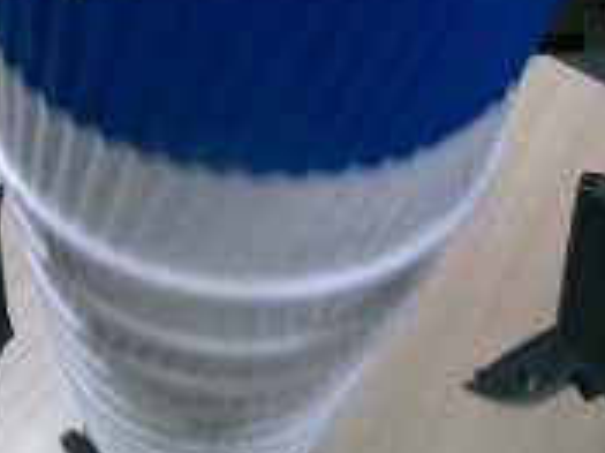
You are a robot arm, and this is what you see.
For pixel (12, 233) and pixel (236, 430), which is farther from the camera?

Probably pixel (12, 233).

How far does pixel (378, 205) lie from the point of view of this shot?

I'd estimate 3.5 inches.

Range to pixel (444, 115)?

Pixel (444, 115) sits about 3.2 inches away.

